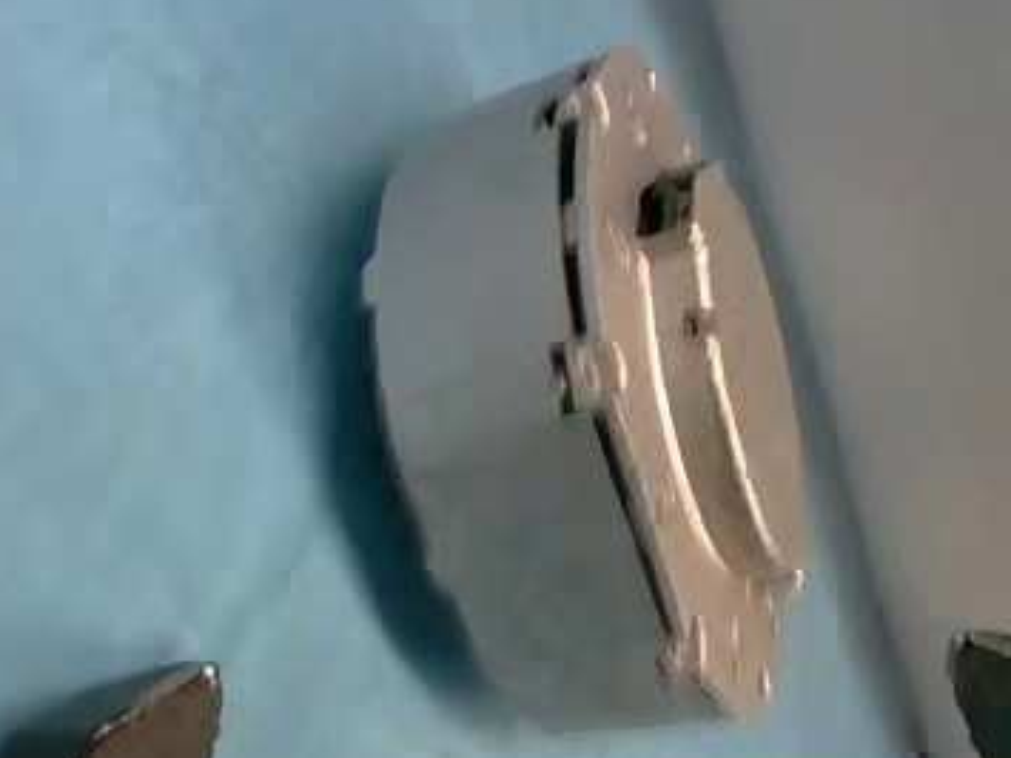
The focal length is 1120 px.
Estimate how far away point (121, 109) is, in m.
0.111
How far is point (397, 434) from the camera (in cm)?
12.3
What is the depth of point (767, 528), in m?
0.140
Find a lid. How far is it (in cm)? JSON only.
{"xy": [702, 426], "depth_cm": 12.9}
